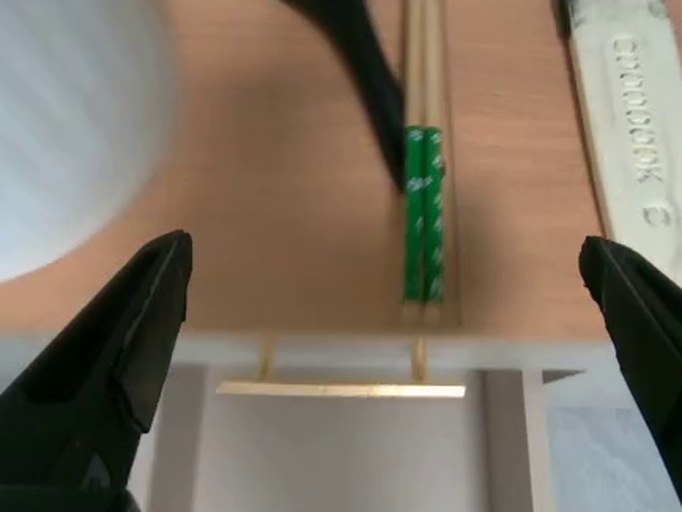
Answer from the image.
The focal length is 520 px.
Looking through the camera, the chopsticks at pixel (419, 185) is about 7.7 in away.
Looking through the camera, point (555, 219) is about 8.0 in away.
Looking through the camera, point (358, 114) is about 8.8 in away.
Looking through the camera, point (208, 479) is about 21.2 in away.
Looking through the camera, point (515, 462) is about 18.1 in away.
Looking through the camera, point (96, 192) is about 7.6 in away.
